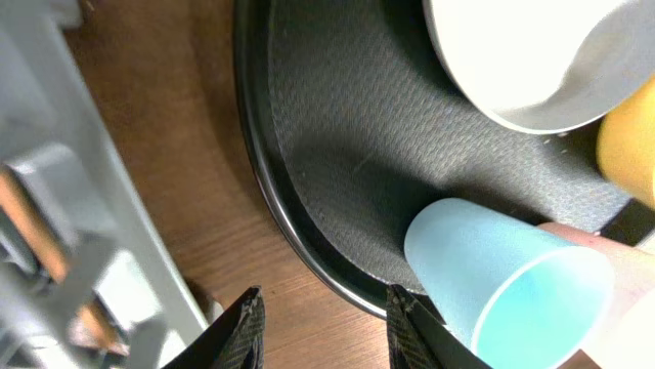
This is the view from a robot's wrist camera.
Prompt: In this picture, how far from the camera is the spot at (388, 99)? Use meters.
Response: about 0.185 m

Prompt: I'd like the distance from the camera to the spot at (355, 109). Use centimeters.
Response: about 18.2 cm

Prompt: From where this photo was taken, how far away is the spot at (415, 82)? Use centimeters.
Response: about 18.6 cm

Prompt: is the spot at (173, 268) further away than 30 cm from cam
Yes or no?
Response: no

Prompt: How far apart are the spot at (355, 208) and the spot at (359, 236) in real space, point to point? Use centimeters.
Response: about 2.0 cm

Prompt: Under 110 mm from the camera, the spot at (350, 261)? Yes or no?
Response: no

